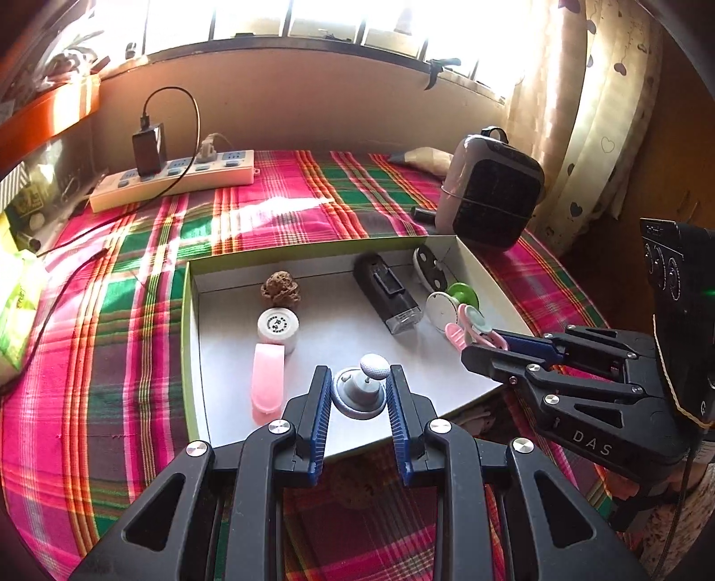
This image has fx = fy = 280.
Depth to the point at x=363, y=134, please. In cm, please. 49.6cm.
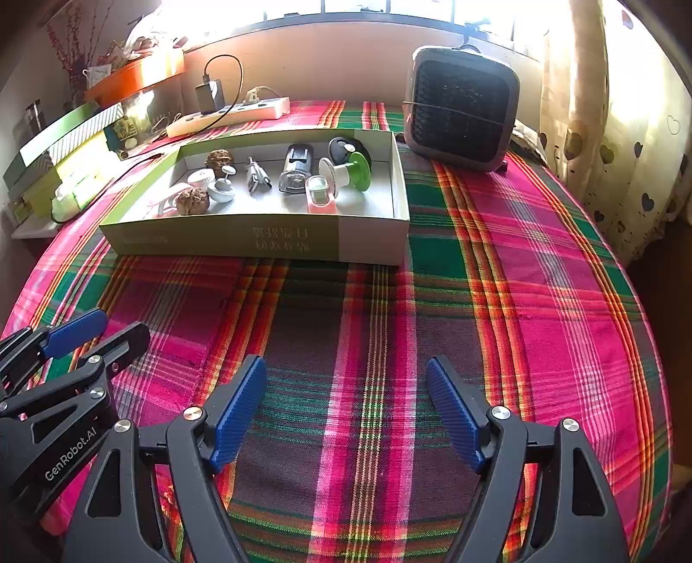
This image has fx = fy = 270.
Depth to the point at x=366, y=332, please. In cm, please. 13.4cm.
